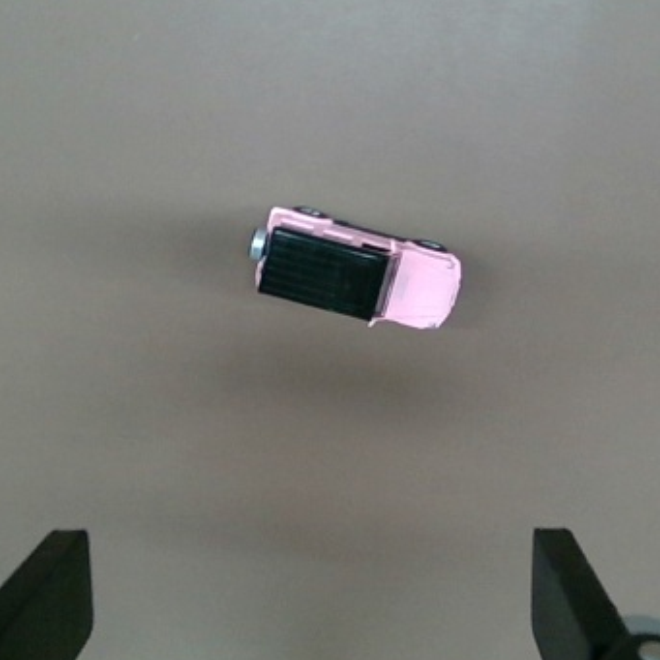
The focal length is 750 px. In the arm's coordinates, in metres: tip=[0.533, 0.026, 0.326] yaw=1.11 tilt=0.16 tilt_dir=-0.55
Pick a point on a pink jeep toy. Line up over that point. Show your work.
Pink jeep toy: pixel (326, 262)
Where the gripper would land: (349, 243)
Gap right in the picture ~ -0.013 m
Gap up in the picture ~ -0.009 m
Picture right, in the arm's axes = (cos(yaw), sin(yaw)) = (cos(1.11), sin(1.11)) = (0.445, 0.896)
Picture up, in the arm's axes = (-sin(yaw), cos(yaw)) = (-0.896, 0.445)
Move = gap right * picture right + gap up * picture up = -0.013 * (0.445, 0.896) + (-0.009) * (-0.896, 0.445) = (0.002, -0.016) m
New position = tip + move = (0.533, 0.026) + (0.002, -0.016) = (0.535, 0.010) m
Distance to move = sqrt(0.002**2 + (-0.016)**2) = 0.016 m
Lined up before the move (within 0.02 m)? 0.016 < 0.02, so yes
